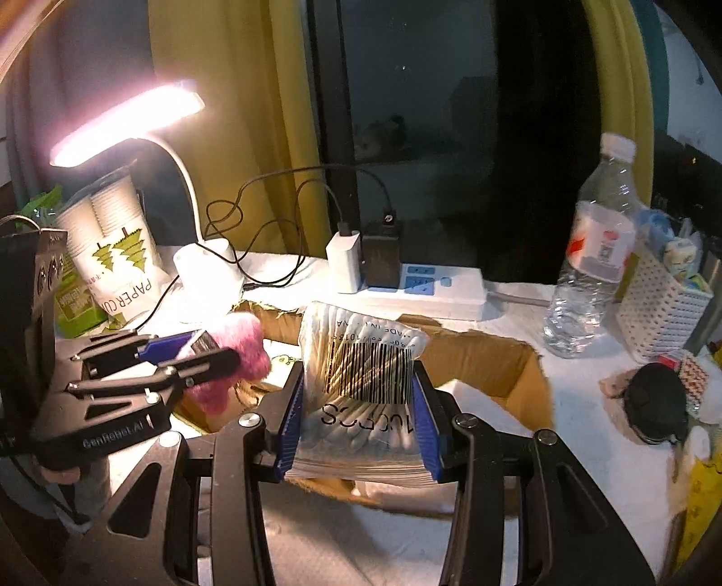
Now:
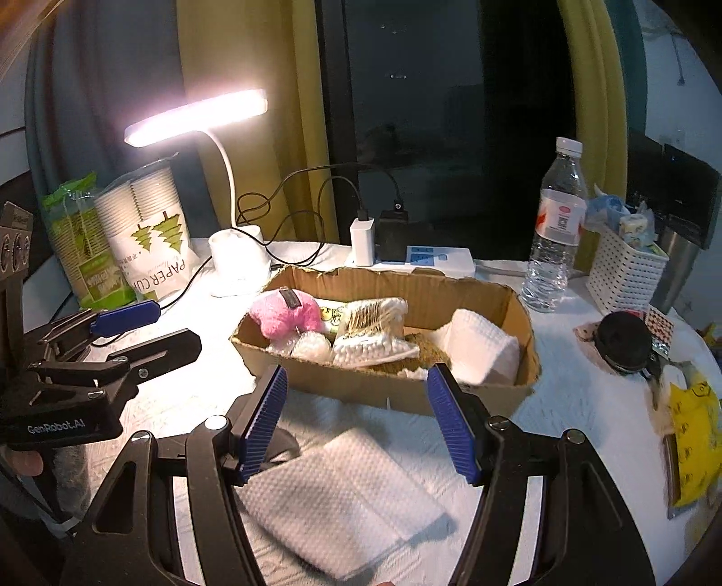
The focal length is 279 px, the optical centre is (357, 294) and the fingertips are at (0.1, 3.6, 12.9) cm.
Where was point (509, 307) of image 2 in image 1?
[523, 373]
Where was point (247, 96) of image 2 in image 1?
[176, 95]
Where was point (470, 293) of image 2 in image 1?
[475, 348]
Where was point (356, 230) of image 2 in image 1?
[334, 250]
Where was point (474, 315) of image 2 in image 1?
[474, 392]
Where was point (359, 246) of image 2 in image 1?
[338, 269]
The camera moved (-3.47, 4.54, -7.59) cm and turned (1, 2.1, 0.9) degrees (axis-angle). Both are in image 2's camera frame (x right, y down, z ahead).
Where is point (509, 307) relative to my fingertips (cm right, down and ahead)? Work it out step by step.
Match in image 1: (523, 373)
Lens distortion: too large to triangulate
Depth: about 26.4 cm
Right of the camera: about 16.1 cm
Down from the camera: about 1.4 cm
Offset = (right, down, depth) - fingertips = (16.1, 1.4, 26.4) - (0.1, 3.6, 12.9) = (16.0, -2.2, 13.5) cm
Between the fingers? no
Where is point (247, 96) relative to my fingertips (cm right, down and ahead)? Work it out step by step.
Match in image 1: (176, 95)
Lens distortion: too large to triangulate
Depth: about 19.9 cm
Right of the camera: about -10.4 cm
Down from the camera: about -18.8 cm
Offset = (right, down, depth) - fingertips = (-10.4, -18.8, 19.9) - (0.1, 3.6, 12.9) = (-10.5, -22.4, 7.0) cm
Between the fingers? no
